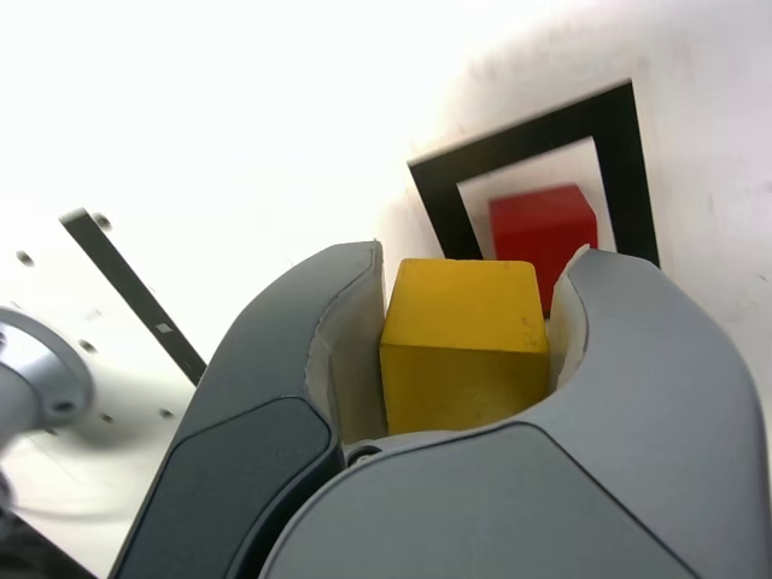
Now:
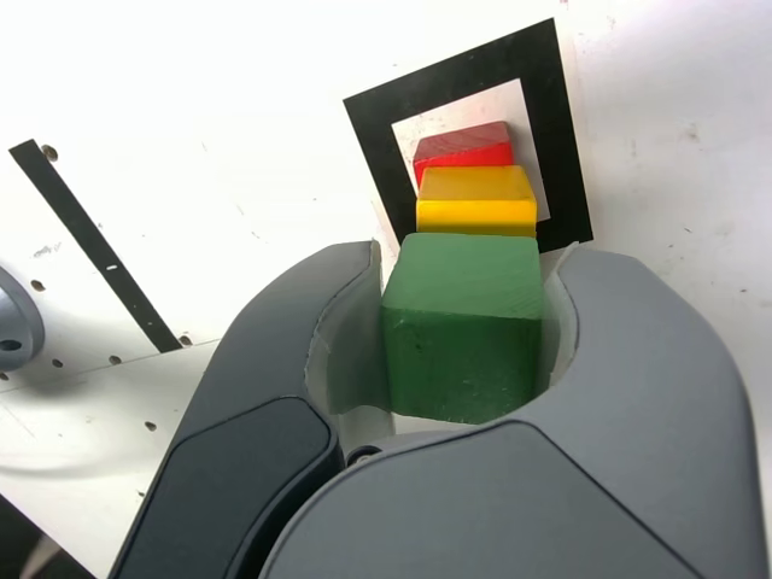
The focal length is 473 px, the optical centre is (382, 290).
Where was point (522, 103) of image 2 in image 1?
[596, 163]
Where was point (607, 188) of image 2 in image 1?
[680, 244]
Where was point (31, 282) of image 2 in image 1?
[81, 344]
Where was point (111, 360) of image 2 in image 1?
[162, 414]
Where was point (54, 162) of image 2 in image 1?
[106, 230]
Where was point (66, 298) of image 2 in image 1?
[117, 357]
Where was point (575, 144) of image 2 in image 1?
[649, 199]
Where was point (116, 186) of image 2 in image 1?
[169, 251]
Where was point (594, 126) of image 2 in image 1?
[669, 181]
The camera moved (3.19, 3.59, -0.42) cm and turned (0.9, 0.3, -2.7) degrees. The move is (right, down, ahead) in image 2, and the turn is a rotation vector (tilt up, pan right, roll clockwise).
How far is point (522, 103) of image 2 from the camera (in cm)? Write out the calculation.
In image 1: (596, 163)
Lens distortion: small
Corrected for the turn = (596, 163) rotated by (-0.9, -0.3, 2.7) degrees = (598, 181)
Disparity in y = 181 − 103 = 78 px
Pixels from centre = 181 − 290 = -109 px
Depth = (focal length × move down − pixels from centre × move ahead) ÷ disparity = (473 × 3.59 − (-109) × (-0.42)) ÷ 78 = (1698.07 − 45.78) ÷ 78 = 1652.29 ÷ 78 = 21.2 cm
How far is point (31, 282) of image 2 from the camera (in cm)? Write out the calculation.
In image 1: (81, 344)
Lens distortion: small
Corrected for the turn = (81, 344) rotated by (-0.9, -0.3, 2.7) degrees = (75, 337)
Disparity in y = 337 − 282 = 55 px
Pixels from centre = 337 − 290 = 47 px
Depth = (focal length × move down − pixels from centre × move ahead) ÷ disparity = (473 × 3.59 − 47 × (-0.42)) ÷ 55 = (1698.07 − (-19.74)) ÷ 55 = 1717.81 ÷ 55 = 31.2 cm
